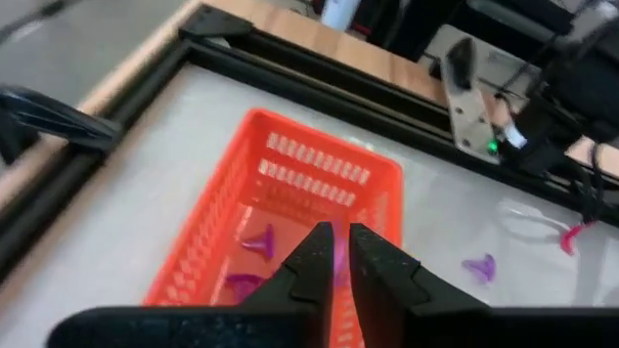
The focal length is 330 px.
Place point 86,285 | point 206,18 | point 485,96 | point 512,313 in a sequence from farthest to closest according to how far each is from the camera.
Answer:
1. point 485,96
2. point 206,18
3. point 86,285
4. point 512,313

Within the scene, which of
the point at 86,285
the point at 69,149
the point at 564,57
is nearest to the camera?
the point at 86,285

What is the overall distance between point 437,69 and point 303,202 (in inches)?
12.63

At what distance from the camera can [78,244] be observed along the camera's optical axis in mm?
194

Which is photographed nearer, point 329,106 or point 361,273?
point 361,273

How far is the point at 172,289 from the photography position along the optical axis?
0.499ft

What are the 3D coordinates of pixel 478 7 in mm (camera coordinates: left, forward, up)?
(-272, 530, 267)

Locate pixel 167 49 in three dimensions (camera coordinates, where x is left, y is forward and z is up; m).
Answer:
(0.127, 0.296, 0.111)

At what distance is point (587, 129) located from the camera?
0.291 meters

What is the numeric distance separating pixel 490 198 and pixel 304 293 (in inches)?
13.02

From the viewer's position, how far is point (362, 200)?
9.83 inches

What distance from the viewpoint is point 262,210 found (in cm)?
24.0

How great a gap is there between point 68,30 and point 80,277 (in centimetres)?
184.0

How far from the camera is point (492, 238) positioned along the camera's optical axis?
11.81 inches

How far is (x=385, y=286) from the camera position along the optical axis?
6.7cm

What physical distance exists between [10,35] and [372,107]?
1805 millimetres

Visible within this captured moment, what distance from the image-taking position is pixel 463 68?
0.434 meters

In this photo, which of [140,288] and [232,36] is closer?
[140,288]

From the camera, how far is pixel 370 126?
0.337 meters

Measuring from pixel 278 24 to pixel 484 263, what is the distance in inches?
14.07

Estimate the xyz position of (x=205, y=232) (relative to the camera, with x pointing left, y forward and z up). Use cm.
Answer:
(5.7, 18.2, -3.2)

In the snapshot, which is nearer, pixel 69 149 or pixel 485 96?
pixel 69 149
